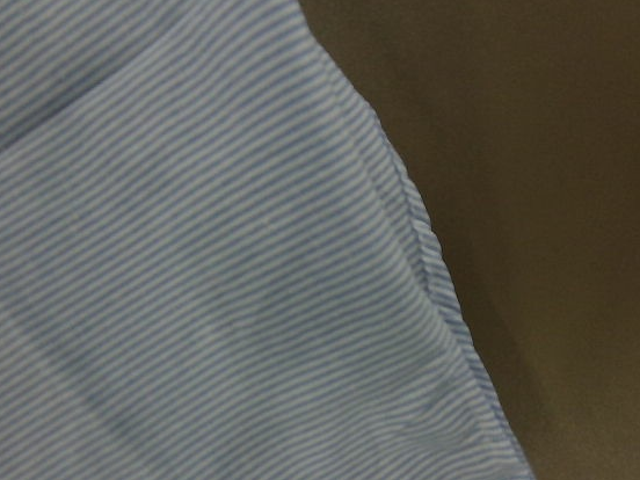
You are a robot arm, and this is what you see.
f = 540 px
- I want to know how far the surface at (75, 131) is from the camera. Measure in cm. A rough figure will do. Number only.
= 13
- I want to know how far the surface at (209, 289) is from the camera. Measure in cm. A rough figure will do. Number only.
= 14
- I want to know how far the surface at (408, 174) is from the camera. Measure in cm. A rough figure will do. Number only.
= 15
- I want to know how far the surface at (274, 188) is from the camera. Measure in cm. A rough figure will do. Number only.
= 13
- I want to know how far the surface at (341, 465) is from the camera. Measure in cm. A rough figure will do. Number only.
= 15
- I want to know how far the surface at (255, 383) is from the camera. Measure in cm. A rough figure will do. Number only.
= 14
